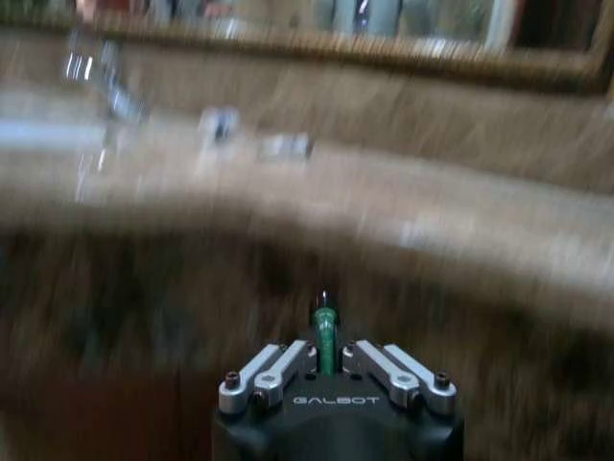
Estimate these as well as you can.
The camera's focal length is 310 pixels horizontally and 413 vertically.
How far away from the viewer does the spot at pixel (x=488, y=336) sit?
The spot at pixel (x=488, y=336) sits about 309 mm away.
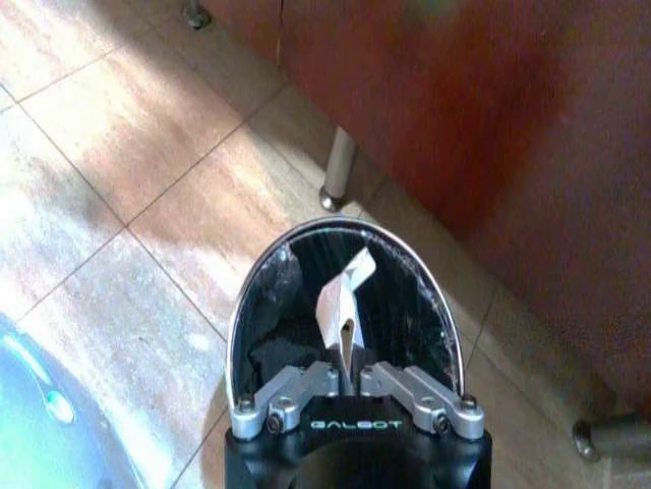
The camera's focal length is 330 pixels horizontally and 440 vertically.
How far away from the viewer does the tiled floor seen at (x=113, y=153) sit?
The tiled floor seen at (x=113, y=153) sits about 676 mm away.
